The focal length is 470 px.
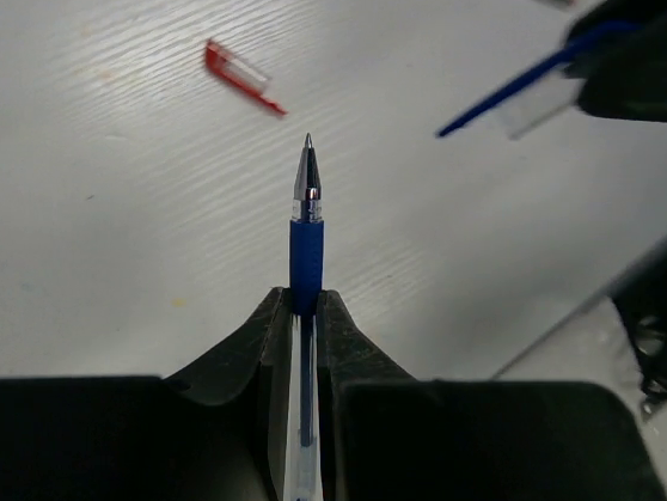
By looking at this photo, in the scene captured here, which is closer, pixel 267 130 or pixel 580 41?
pixel 580 41

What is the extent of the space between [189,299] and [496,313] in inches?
7.45

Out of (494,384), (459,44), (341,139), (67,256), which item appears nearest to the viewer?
(494,384)

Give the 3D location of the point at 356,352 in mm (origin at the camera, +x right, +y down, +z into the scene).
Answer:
(5, 20, 92)

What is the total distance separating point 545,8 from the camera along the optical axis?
308mm

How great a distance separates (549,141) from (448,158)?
3.22 inches

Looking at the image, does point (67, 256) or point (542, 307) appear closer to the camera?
point (67, 256)

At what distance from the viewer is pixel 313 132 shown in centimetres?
25.1

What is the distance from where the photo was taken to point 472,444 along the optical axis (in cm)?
3.2

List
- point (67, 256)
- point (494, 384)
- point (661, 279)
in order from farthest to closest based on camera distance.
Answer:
point (661, 279)
point (67, 256)
point (494, 384)

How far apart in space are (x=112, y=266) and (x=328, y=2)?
0.581 feet

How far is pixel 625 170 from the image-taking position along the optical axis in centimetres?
34.0

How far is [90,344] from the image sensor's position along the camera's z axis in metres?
0.213

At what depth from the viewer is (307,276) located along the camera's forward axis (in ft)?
0.466

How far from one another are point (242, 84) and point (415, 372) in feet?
0.616

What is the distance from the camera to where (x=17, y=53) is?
19.9 cm

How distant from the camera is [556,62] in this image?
11.0 centimetres

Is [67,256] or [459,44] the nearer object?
[67,256]

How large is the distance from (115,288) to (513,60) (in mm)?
272

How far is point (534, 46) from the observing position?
1.003ft

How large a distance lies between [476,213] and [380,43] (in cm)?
11.6

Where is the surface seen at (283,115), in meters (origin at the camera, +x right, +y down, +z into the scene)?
(-0.026, -0.071, 0.244)

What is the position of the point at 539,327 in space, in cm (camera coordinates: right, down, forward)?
(13.7, 5.1, 31.4)
